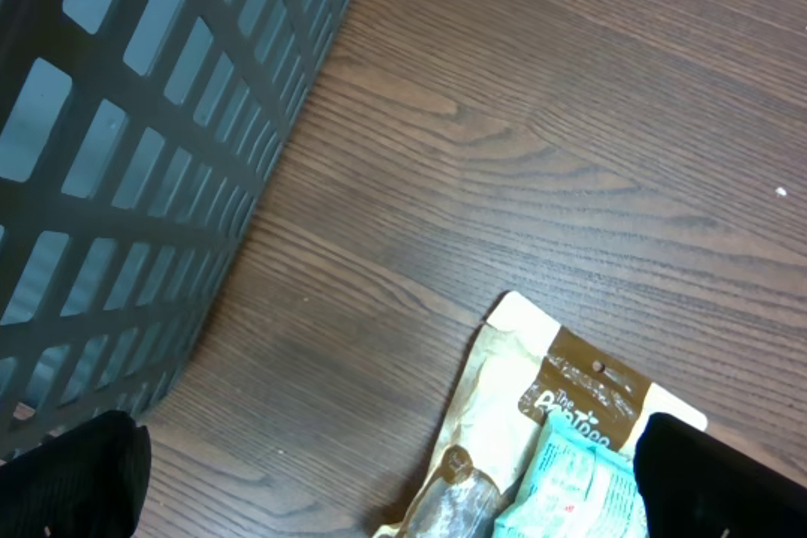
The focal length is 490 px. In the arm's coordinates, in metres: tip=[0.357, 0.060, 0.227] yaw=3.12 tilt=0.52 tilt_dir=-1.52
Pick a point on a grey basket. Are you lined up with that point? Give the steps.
Grey basket: at (8, 203)
Where the gripper would land: (389, 340)
Error right in the image ≈ -0.086 m
Error up in the image ≈ 0.050 m
Image right, in the arm's axes = (cos(yaw), sin(yaw)) = (cos(3.12), sin(3.12)) = (-1.000, 0.022)
Image up, in the arm's axes = (-sin(yaw), cos(yaw)) = (-0.022, -1.000)
Move = error right · image right + error up · image up = -0.086 · (-1.000, 0.022) + 0.050 · (-0.022, -1.000) = (0.085, -0.052) m
Target = tip + move = (0.357, 0.060) + (0.085, -0.052) = (0.442, 0.008) m
Length of the move = √(0.085² + (-0.052)²) = 0.100 m
Lined up (within 0.02 m)? 0.100 ≥ 0.02, so no
